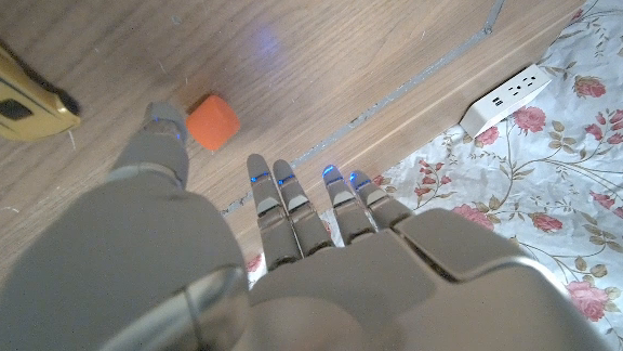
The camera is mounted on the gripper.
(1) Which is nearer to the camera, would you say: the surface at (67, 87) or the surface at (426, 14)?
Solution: the surface at (67, 87)
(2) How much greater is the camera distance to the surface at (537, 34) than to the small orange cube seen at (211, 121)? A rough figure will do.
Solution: about 0.20 m
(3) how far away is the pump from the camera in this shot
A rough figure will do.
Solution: The camera can't see the pump from here.
